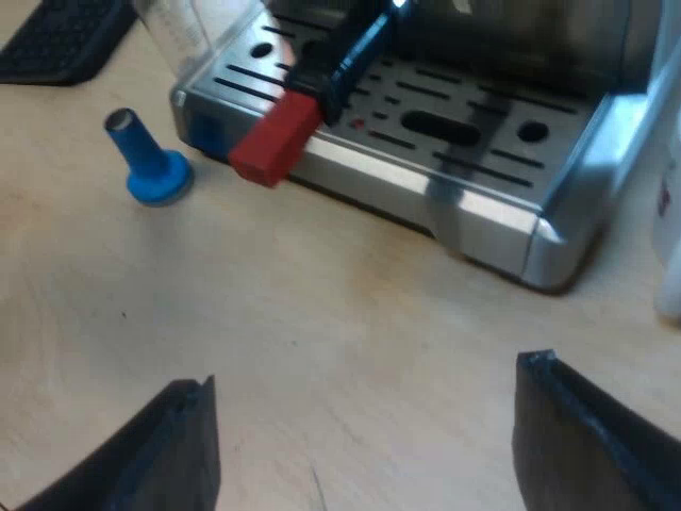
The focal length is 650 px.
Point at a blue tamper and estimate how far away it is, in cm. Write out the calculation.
Position in the image: (149, 160)
Edge pixels: (104, 127), (180, 196)
Size in the image = sqrt((180 - 104)^2 + (196 - 127)^2) = 103 px
Actual size ≈ 7.5 cm
Depth = focal length * actual size / size in the image = 650 * 7.5 / 103 = 47.3 cm
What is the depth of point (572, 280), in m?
0.411
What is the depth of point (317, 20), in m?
0.511
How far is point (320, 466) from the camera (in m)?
0.376
